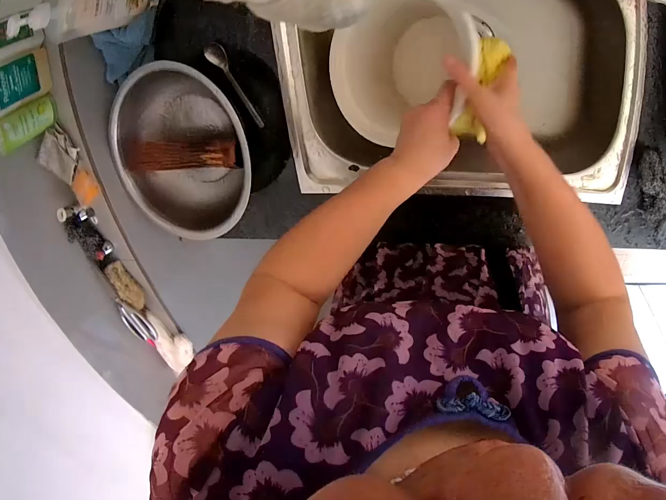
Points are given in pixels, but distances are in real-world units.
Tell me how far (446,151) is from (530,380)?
0.260 meters

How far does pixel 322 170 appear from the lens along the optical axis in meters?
0.491

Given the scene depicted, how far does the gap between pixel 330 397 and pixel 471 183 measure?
1.174ft

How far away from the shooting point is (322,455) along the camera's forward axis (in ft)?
0.584

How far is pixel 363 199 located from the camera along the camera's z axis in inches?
14.50

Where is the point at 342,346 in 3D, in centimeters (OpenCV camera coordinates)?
(0.6, 7.4, 24.7)

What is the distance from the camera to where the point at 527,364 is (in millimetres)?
202

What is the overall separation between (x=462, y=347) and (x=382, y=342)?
6.5 centimetres

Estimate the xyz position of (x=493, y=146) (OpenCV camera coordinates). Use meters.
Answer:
(0.168, -0.111, 0.311)

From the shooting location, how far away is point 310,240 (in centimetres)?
36.4

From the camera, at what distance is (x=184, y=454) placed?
153mm

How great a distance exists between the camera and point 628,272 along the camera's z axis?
3.600ft

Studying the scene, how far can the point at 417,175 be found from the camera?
14.08 inches

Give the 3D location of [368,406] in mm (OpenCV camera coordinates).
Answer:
(22, 104, 203)

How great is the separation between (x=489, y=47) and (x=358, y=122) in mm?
213

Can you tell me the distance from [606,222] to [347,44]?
0.496m

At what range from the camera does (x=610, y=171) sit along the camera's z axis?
1.148ft
